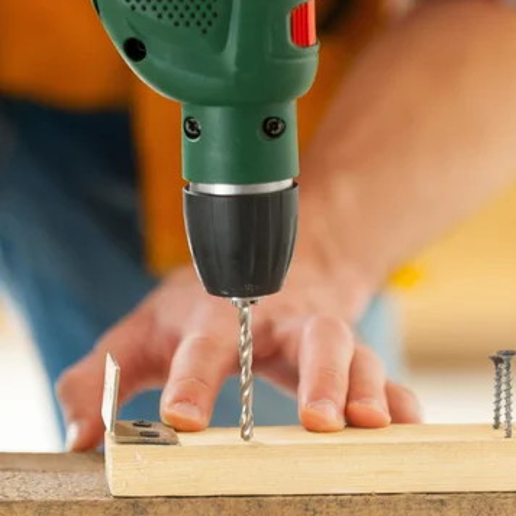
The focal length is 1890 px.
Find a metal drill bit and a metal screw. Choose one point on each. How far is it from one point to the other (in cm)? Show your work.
Metal drill bit: at (245, 367), depth ≈ 72.8 cm
Metal screw: at (508, 387), depth ≈ 73.9 cm
Difference across the image ≈ 10.3 cm
Depth difference = 73.9 − 72.8 = 1.1 cm
Straight-line distance = √(difference across the image² + depth difference²) = √(10.3² + 1.1²) = 10.4 cm
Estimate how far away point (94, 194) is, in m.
1.090
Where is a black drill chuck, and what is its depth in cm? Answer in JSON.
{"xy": [241, 239], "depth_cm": 69.4}
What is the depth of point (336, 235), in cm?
94.4
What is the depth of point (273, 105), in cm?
70.3
